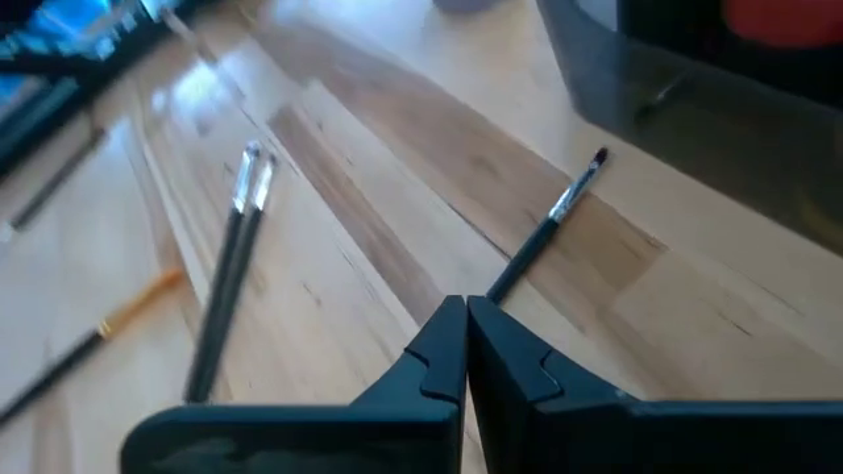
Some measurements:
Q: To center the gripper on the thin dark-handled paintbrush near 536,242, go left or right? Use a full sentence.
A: Relative to the gripper, the thin dark-handled paintbrush near 536,242 is on the right.
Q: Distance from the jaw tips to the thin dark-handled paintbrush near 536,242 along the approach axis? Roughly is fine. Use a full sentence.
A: Counting only the direction the gripper points, the thin dark-handled paintbrush near 536,242 is ahead of the jaw tips by 6 cm.
